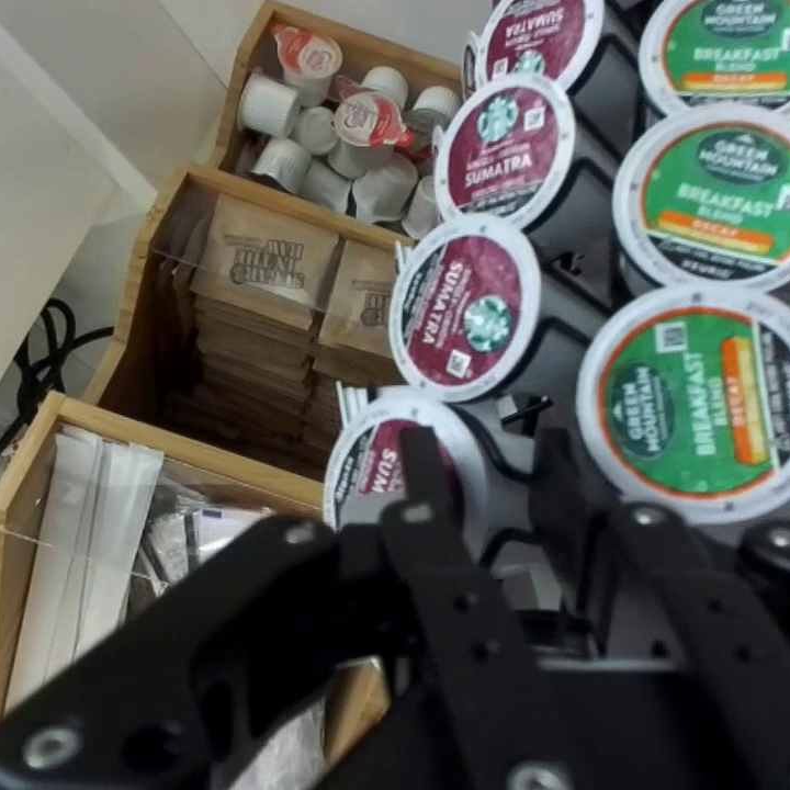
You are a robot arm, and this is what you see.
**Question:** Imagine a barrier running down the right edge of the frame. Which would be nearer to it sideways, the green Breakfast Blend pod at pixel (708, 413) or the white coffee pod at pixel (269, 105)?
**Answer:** The green Breakfast Blend pod.

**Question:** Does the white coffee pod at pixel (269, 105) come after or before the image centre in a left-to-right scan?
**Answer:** Before.

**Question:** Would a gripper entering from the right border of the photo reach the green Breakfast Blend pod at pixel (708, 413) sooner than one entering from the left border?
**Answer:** Yes.

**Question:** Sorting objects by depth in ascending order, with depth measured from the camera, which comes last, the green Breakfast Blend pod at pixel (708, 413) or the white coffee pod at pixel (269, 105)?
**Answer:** The white coffee pod.

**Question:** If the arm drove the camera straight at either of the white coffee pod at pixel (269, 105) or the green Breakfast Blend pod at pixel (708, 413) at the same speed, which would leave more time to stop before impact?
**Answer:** The white coffee pod.

